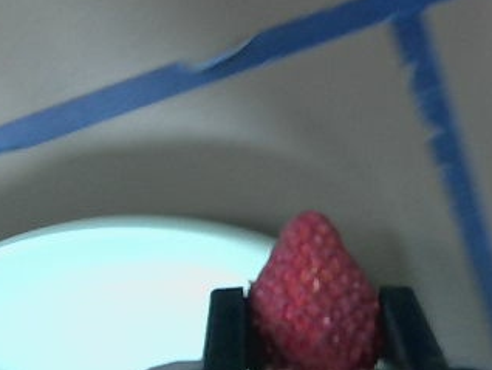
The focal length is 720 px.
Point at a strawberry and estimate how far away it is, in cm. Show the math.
Location: (314, 315)
Edges: (250, 311), (378, 308)
Span in pixels = sqrt((378 - 250)^2 + (311 - 308)^2) = 128 px
Physical span: about 2.6 cm
Distance = focal length * physical span / span in pixels = 720 * 2.6 / 128 = 14.6 cm
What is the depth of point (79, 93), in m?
0.207
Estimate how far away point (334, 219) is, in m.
0.231
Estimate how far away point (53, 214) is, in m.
0.228
